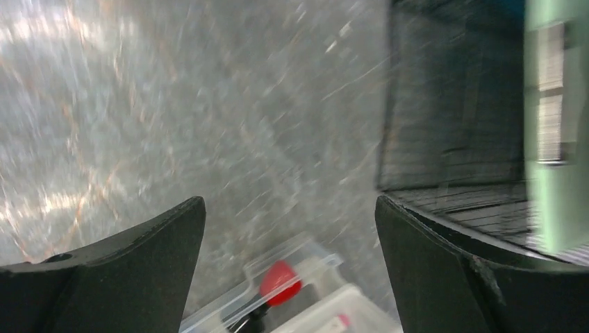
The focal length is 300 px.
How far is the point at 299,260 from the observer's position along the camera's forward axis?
1.080ft

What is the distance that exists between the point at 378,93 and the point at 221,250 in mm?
241

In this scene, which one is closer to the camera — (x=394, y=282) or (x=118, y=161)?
(x=394, y=282)

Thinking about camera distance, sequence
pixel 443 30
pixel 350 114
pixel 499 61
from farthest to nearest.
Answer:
pixel 499 61
pixel 443 30
pixel 350 114

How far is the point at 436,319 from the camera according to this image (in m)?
0.09

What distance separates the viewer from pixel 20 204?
0.722 feet

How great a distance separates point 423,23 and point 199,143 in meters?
0.29

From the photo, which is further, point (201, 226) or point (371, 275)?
point (371, 275)

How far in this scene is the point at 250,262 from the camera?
30.5 cm

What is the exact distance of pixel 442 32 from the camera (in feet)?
1.21

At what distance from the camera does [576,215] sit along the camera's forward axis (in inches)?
8.05

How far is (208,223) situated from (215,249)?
0.091 feet

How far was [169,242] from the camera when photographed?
10.6 centimetres

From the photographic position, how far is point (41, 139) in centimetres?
22.0

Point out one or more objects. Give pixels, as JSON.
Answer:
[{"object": "clear box", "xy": [278, 291]}]

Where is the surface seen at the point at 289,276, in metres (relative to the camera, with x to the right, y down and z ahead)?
(-0.003, 0.105, 0.289)

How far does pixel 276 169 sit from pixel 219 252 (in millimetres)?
98

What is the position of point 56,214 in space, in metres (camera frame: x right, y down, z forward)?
(-0.183, 0.036, 0.230)
